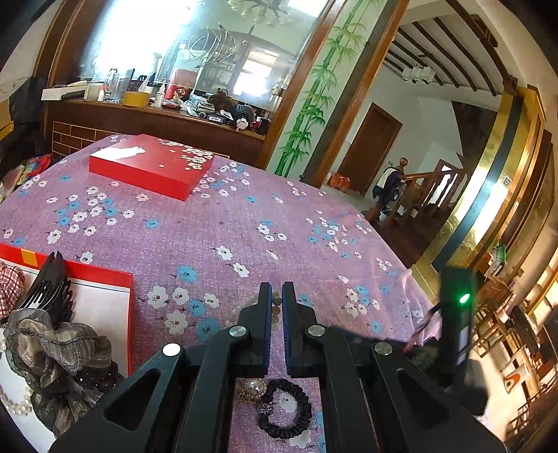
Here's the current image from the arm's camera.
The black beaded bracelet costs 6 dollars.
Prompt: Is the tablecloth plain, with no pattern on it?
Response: No, the tablecloth has a pattern of small white and blue flowers.

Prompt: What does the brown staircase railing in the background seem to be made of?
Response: The staircase railing seems to be made of wood.

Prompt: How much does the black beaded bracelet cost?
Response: The black beaded bracelet costs 6 dollars.

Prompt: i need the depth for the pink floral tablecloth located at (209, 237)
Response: approx. 30.6 cm

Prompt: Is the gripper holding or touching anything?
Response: The gripper doesn't seem to be holding anything, though its dark fingers are just above or near some small items on the tablecloth, including a black ring-shaped band.

